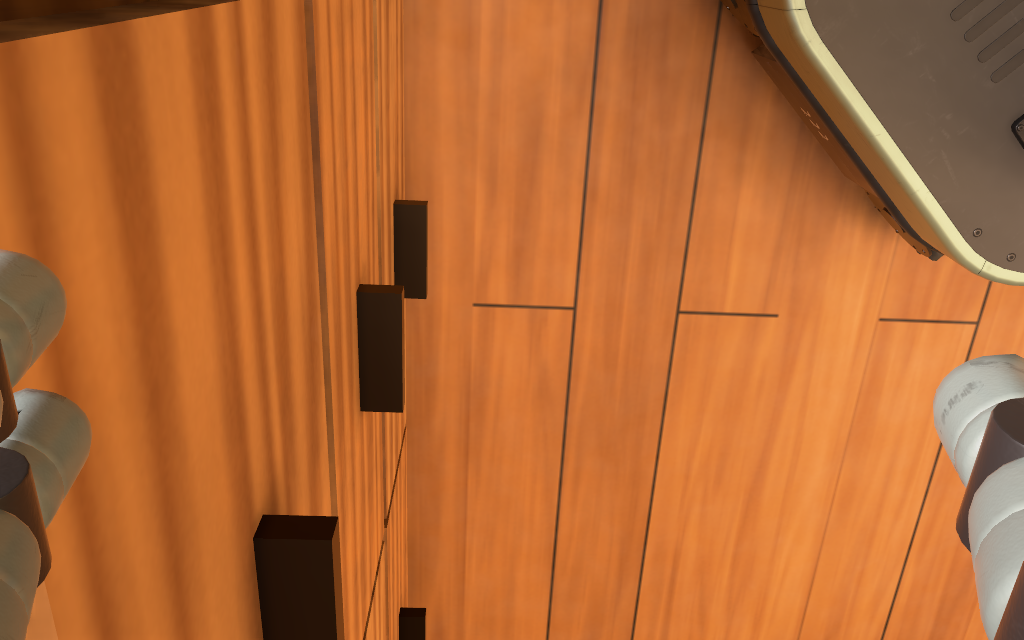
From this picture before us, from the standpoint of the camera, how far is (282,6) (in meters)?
0.362

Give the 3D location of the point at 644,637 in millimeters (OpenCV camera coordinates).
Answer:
(204, 490, 1265)

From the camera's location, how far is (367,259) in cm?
64.6

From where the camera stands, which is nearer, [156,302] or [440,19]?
[156,302]

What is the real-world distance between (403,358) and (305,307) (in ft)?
0.662

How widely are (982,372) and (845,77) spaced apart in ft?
2.083

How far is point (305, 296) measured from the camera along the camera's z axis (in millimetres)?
429

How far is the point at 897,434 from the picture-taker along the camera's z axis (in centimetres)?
112.2

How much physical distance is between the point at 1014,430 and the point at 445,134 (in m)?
0.884

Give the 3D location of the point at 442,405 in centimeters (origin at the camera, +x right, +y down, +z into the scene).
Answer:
(-9.3, 11.4, 109.2)

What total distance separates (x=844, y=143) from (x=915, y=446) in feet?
1.756

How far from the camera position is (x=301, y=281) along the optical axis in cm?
41.8

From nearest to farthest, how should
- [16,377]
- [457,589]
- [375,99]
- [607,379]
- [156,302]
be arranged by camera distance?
[16,377]
[156,302]
[375,99]
[607,379]
[457,589]

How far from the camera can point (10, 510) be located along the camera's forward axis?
0.104m

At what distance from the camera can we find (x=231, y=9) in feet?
0.959

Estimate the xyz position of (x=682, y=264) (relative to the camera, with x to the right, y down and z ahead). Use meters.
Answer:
(0.211, -0.069, 1.016)

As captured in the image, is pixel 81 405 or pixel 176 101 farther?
pixel 176 101

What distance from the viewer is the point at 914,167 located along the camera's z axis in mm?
715

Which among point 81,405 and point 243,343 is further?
point 243,343

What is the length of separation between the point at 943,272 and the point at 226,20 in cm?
97.8

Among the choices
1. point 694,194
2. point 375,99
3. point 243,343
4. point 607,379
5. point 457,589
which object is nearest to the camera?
point 243,343

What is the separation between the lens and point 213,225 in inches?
11.08

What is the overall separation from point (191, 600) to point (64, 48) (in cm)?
17.9
